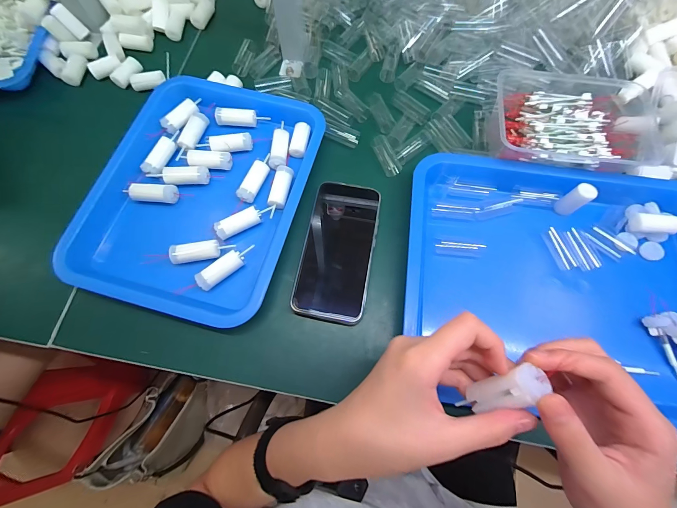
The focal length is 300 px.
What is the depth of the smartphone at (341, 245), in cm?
33.2
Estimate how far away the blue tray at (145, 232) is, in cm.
34.7
